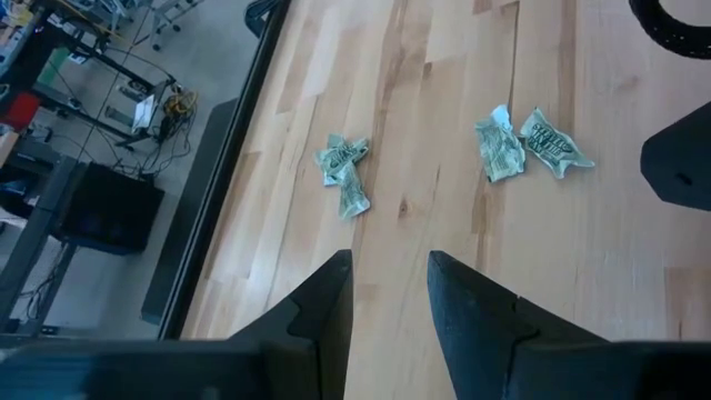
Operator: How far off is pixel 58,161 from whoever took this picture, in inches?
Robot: 92.7 inches
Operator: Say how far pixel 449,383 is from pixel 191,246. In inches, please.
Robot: 13.9 inches
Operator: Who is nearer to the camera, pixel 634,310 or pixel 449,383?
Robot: pixel 634,310
